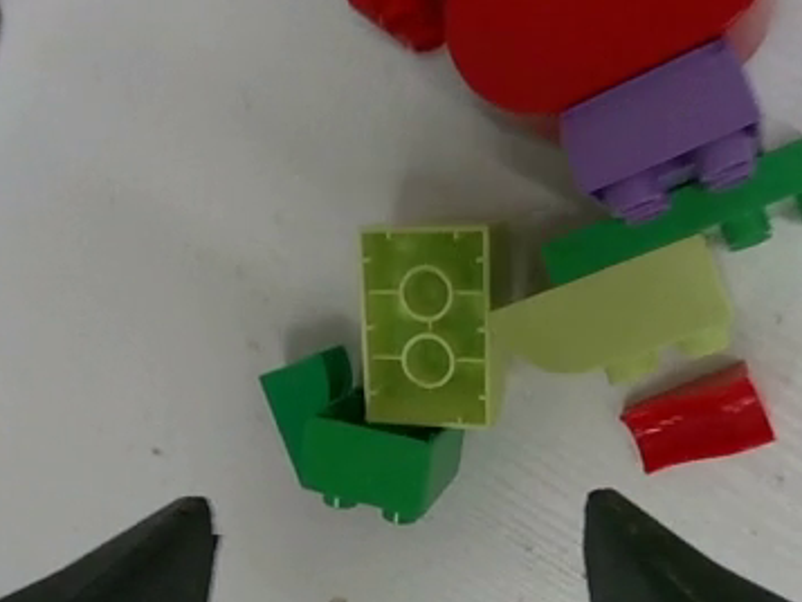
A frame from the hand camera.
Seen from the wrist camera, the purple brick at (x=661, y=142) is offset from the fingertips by 4.4 centimeters to the right.
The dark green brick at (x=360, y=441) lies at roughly 21.0 centimeters from the camera.
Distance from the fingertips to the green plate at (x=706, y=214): 8.5 centimeters.
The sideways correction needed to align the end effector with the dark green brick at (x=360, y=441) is 1.1 centimeters to the left.
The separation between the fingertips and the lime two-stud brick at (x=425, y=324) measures 7.2 centimeters.
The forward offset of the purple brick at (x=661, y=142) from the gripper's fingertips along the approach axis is 4.6 centimeters.
